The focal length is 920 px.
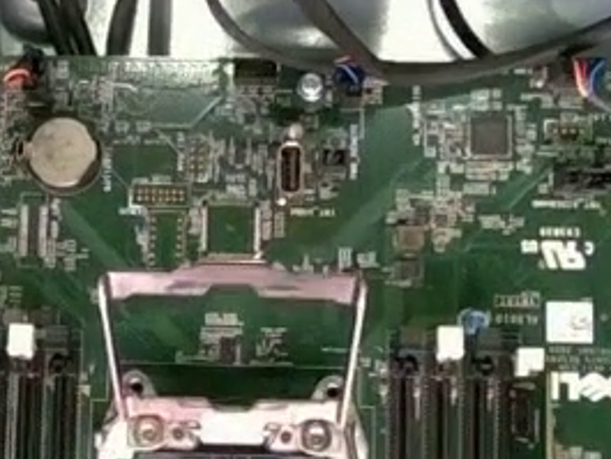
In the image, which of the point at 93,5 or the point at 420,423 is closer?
the point at 420,423

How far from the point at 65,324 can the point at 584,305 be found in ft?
0.484

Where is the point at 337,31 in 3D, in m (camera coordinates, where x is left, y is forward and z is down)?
(-0.008, 0.233, -0.049)

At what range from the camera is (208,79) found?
0.268 meters

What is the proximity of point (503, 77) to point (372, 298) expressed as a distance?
0.248ft

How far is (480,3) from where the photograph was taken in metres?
0.289

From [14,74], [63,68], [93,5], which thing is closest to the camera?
[14,74]

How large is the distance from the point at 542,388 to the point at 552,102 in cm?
8.8

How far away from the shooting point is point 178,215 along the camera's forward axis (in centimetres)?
26.2

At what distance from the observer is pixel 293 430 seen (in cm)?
25.0

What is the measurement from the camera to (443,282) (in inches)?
10.39

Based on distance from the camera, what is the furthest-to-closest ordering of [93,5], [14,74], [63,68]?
[93,5]
[63,68]
[14,74]

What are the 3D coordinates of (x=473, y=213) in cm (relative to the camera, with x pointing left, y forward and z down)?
(-4.8, 26.7, -0.4)

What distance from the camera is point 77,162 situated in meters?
0.257

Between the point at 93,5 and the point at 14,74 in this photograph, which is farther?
the point at 93,5

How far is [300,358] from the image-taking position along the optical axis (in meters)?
0.258

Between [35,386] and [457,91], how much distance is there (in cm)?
14.8

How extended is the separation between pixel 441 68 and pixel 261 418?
11.0cm

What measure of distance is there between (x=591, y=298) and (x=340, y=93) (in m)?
0.092

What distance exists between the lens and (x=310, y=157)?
267 millimetres

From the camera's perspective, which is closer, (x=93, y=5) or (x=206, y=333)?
(x=206, y=333)

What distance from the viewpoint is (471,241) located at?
26.6cm

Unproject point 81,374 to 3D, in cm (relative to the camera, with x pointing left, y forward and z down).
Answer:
(6.3, 25.2, 4.1)
